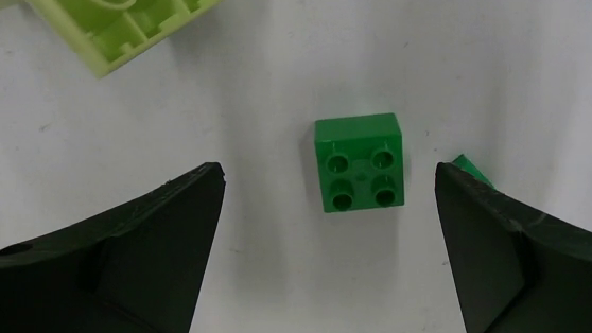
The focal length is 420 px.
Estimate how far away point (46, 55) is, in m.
0.15
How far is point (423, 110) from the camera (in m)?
0.16
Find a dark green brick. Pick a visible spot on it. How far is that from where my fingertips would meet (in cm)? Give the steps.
Where the fingertips would meet: pixel (326, 172), depth ≈ 14.9 cm
Dark green brick: pixel (359, 150), depth ≈ 14.3 cm
Forward = object depth - fingertip depth = 14.3 - 14.9 = -0.6 cm
Right of the fingertips ≈ 1.2 cm
Down from the fingertips ≈ -0.8 cm
Distance = √(forward² + right² + down²) = √((-0.6)² + 1.2² + (-0.8)²) = 1.6 cm
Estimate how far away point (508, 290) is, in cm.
8.4
